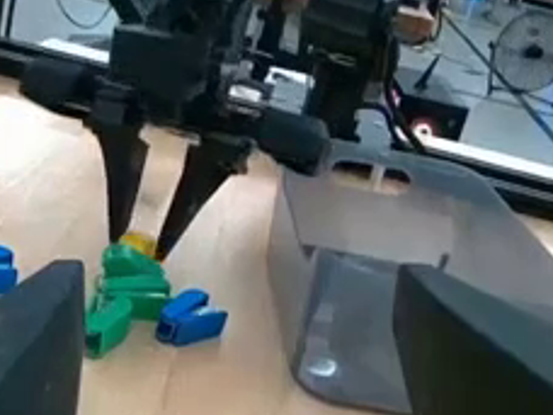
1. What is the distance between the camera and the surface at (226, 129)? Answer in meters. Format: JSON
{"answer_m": 0.451}
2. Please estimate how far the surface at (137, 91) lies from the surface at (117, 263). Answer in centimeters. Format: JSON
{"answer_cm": 9.8}
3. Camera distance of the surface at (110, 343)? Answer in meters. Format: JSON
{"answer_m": 0.400}
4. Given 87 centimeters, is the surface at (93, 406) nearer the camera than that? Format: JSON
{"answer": true}
